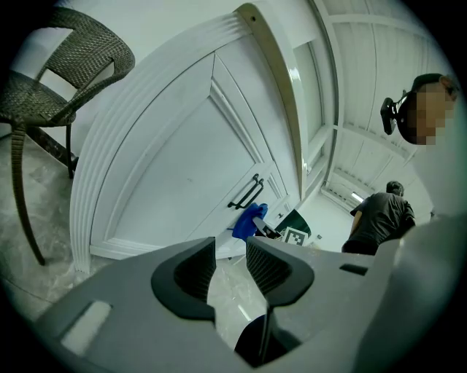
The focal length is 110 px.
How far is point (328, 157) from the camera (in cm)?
244.4
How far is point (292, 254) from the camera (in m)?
0.066
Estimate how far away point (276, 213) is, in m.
0.594
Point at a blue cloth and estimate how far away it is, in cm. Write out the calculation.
Location: (245, 228)
Endpoints: (239, 238), (258, 206)
Size in the image = √((258 - 239)² + (238 - 206)²) = 37 px
Real size ≈ 13.6 cm
Depth = focal length × real size / size in the image = 110 × 13.6 / 37 = 40.4 cm
